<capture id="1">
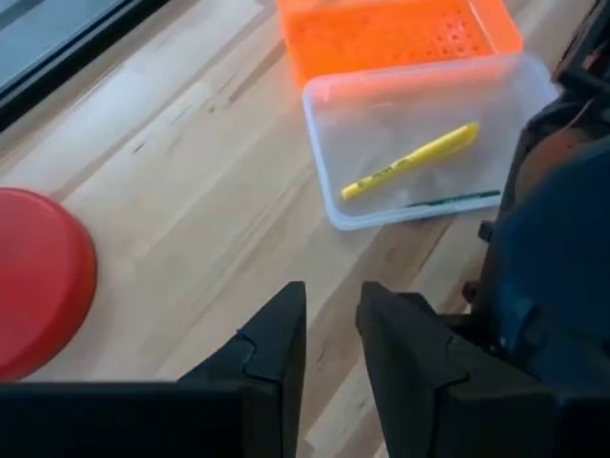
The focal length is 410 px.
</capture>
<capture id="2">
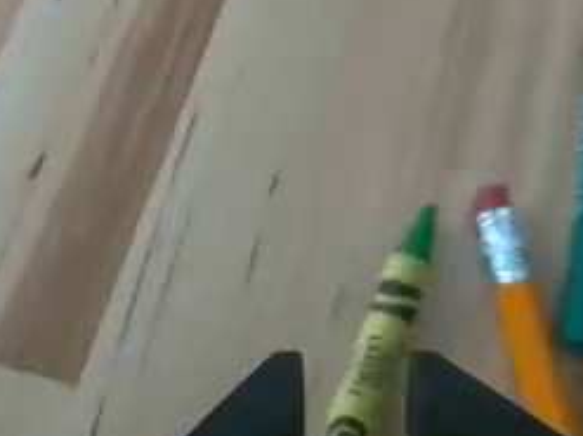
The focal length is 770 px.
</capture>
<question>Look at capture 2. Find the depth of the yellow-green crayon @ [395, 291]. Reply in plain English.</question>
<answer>About 0.143 m.</answer>
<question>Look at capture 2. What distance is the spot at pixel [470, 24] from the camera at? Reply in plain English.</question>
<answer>Its depth is about 0.168 m.</answer>
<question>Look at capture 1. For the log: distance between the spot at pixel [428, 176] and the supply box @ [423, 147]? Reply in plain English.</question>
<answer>Close to 0.026 m.</answer>
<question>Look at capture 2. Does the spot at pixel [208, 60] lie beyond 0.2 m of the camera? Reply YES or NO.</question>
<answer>NO</answer>
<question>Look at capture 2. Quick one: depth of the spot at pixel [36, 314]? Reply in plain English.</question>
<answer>I'd say 0.150 m.</answer>
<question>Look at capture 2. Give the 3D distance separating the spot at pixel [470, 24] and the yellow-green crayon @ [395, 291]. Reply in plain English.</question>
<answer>Around 0.064 m, point to point.</answer>
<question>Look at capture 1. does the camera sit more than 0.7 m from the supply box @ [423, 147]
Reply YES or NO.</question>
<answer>NO</answer>
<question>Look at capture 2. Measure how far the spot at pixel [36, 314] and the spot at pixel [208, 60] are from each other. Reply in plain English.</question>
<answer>Approximately 0.065 m.</answer>
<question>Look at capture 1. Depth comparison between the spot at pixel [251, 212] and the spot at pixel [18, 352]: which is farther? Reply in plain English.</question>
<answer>It's the spot at pixel [251, 212].</answer>
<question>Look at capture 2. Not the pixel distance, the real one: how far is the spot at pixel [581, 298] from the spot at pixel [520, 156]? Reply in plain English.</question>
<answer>roughly 0.033 m</answer>
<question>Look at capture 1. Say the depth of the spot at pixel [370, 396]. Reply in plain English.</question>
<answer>0.292 m or so.</answer>
